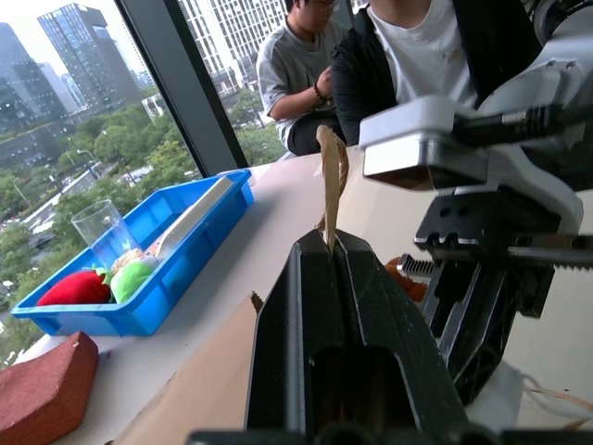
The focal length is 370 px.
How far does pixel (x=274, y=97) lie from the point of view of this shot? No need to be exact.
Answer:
About 114cm
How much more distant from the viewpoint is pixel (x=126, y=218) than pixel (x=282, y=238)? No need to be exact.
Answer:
About 14cm
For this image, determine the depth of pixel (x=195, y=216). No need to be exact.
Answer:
About 52cm
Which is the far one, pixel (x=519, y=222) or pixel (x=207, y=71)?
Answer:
Pixel (x=207, y=71)
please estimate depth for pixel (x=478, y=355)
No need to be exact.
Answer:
About 14cm
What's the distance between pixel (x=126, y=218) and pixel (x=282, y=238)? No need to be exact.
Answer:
About 32cm
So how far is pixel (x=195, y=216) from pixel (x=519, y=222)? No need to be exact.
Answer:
About 44cm
